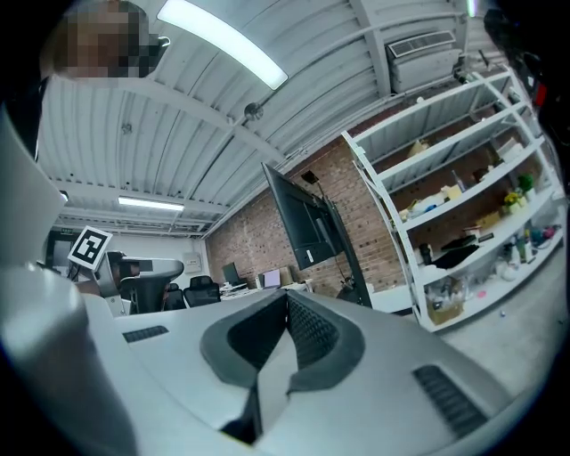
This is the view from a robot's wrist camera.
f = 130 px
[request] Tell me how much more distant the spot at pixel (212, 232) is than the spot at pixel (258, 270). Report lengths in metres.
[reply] 1.3
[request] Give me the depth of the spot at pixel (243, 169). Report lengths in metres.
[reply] 2.4
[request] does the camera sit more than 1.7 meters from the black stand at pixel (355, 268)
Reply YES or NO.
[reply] NO
